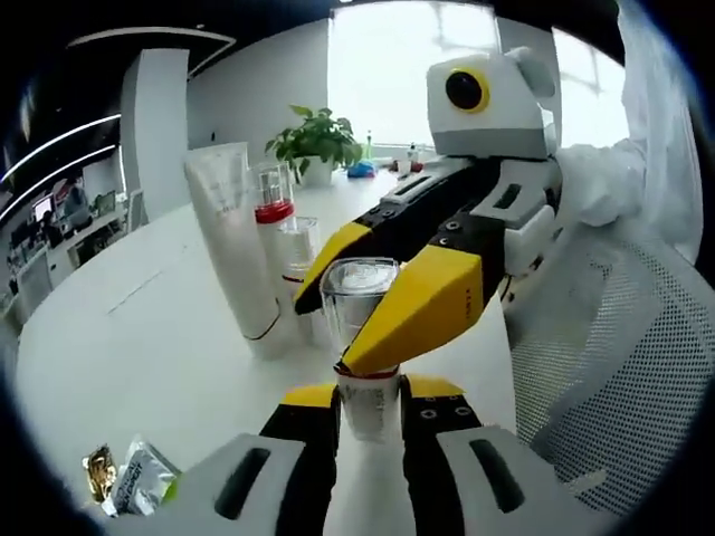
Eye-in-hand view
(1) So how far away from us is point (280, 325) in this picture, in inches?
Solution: 8.2 in.
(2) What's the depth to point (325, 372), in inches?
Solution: 7.7 in.
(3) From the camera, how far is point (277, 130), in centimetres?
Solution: 232.9 cm.
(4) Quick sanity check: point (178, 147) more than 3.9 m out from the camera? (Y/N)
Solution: N.
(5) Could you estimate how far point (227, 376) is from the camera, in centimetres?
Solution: 18.0 cm.
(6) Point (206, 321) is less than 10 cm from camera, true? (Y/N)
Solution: N.
